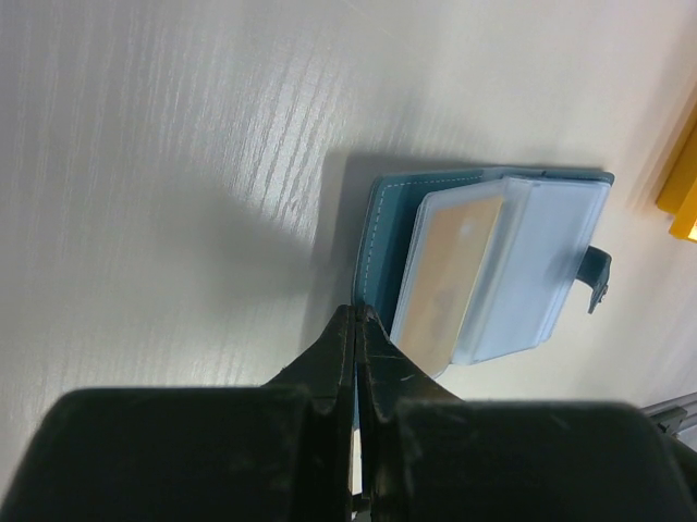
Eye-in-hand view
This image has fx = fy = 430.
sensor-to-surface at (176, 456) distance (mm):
31
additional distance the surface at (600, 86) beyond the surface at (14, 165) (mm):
93
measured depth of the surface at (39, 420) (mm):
130
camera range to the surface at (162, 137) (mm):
113
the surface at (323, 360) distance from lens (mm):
94
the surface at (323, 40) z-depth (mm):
122
